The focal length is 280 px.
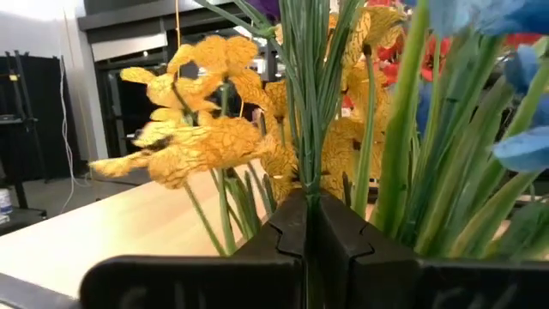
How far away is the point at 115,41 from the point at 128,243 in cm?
433.6

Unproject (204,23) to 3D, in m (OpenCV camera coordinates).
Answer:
(-0.907, -1.666, 3.455)

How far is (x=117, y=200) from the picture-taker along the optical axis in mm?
320

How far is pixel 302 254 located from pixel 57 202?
3.81 meters

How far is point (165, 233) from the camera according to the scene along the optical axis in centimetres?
23.6

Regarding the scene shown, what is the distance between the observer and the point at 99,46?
373.9cm

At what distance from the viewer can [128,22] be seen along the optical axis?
3.59 meters

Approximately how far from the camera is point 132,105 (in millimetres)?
3988

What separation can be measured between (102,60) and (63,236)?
4.39 metres

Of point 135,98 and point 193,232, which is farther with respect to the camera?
point 135,98

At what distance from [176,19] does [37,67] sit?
1703 mm

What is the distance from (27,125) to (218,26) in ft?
7.43

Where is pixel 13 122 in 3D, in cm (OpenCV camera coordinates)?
(-222.6, -29.2, 232.0)

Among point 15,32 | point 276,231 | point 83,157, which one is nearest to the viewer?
point 276,231

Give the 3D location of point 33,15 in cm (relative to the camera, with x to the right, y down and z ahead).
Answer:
(-283.6, -164.8, 320.1)

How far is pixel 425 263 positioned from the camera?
0.04 m

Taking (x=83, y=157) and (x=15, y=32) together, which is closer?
(x=15, y=32)

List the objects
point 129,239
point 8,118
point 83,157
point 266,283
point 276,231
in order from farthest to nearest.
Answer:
point 83,157
point 8,118
point 129,239
point 276,231
point 266,283

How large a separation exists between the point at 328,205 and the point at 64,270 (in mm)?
197

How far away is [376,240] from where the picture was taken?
66mm

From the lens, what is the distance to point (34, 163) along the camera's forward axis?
3.31 meters

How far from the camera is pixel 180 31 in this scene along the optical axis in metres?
3.52

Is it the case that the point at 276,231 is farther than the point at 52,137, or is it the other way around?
the point at 52,137
